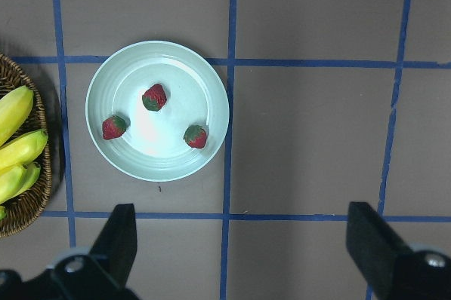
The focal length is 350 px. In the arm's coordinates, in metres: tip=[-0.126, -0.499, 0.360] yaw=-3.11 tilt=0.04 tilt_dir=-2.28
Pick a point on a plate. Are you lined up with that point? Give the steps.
Plate: pixel (115, 158)
Spot straight below the gripper: (222, 112)
Offset right in the picture ≈ -0.152 m
Offset up in the picture ≈ -0.064 m
Picture right, in the arm's axes = (cos(yaw), sin(yaw)) = (cos(-3.11), sin(-3.11)) = (-1.000, -0.032)
Picture up, in the arm's axes = (-sin(yaw), cos(yaw)) = (0.032, -1.000)
Move = offset right × picture right + offset up × picture up = -0.152 × (-1.000, -0.032) + (-0.064) × (0.032, -1.000) = (0.150, 0.069) m
Goal = tip + move = (-0.126, -0.499) + (0.150, 0.069) = (0.024, -0.430) m
Distance to move = √(0.150² + 0.069²) = 0.165 m
Lined up (within 0.02 m)? 0.165 ≥ 0.02, so no
